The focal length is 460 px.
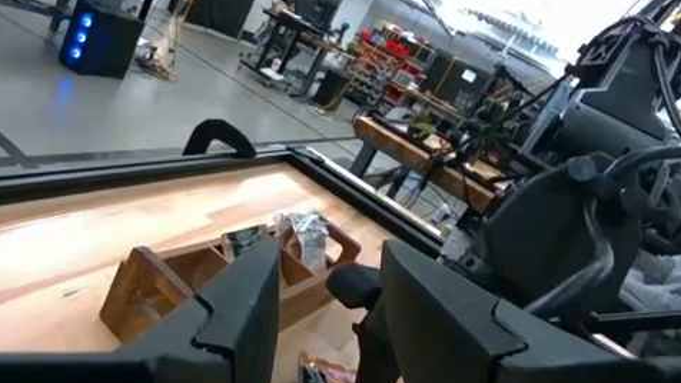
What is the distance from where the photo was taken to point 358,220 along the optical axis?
2.489 feet

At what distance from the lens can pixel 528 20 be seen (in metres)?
4.49

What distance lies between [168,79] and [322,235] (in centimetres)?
353.6

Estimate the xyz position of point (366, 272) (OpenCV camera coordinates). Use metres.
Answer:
(0.021, 0.066, 0.383)

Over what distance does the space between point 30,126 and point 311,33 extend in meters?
3.01

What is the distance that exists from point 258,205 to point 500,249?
0.43m

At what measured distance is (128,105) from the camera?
275.5cm

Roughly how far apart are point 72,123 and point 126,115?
0.45m

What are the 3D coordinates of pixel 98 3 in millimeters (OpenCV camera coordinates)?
(-1562, -1214, 2815)

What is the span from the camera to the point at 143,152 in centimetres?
230.6

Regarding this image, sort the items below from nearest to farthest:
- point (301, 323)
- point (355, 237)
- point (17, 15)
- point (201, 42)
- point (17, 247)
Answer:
point (17, 247), point (301, 323), point (355, 237), point (17, 15), point (201, 42)

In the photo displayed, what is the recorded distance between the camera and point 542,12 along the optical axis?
4.45 m

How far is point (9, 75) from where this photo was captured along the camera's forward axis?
228.4cm

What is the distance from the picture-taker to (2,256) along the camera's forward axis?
314 mm

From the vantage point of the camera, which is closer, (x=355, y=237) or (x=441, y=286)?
(x=441, y=286)

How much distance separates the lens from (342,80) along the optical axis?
4.47 metres

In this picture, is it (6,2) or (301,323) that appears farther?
(6,2)

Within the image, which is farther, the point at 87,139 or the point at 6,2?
the point at 6,2

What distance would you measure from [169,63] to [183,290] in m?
3.49

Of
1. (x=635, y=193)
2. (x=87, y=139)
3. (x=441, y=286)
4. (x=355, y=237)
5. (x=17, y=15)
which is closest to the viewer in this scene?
(x=441, y=286)

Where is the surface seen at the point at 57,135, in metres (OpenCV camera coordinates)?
(-1.305, -0.261, 2.016)

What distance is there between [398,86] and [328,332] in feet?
12.75

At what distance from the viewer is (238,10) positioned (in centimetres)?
438.6
